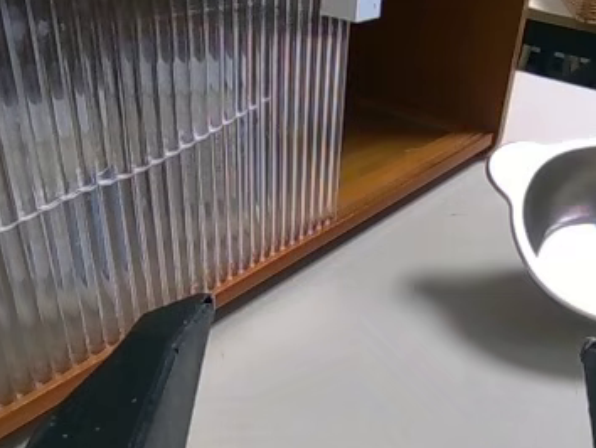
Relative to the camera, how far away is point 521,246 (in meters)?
0.312

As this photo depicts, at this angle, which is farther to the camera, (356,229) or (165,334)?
(356,229)

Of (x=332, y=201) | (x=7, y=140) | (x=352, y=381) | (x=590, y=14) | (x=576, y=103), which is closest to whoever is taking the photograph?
(x=7, y=140)

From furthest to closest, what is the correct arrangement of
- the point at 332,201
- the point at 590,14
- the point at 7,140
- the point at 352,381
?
1. the point at 590,14
2. the point at 332,201
3. the point at 352,381
4. the point at 7,140

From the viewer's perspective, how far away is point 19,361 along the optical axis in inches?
9.67

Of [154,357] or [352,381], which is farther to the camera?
[352,381]

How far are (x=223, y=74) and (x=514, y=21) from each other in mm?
280

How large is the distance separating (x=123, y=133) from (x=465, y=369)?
0.590 ft

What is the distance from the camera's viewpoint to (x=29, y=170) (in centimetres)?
22.7

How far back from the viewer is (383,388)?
11.38 inches

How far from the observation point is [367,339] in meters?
0.319

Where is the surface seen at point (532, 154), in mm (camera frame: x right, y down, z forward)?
(125, -37, 347)

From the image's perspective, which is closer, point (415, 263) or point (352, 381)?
point (352, 381)

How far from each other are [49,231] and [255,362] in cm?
10.9

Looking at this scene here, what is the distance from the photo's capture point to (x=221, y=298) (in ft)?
1.044

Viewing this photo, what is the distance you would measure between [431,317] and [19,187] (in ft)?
0.665

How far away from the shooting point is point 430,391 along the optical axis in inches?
11.32

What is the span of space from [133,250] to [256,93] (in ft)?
0.284

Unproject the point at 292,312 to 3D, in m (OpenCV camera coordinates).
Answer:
(-0.003, 0.045, 0.337)

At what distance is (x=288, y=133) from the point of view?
12.70 inches

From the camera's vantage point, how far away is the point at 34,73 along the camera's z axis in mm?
218

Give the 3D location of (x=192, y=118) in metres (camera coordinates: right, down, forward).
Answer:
(-0.041, -0.041, 0.275)
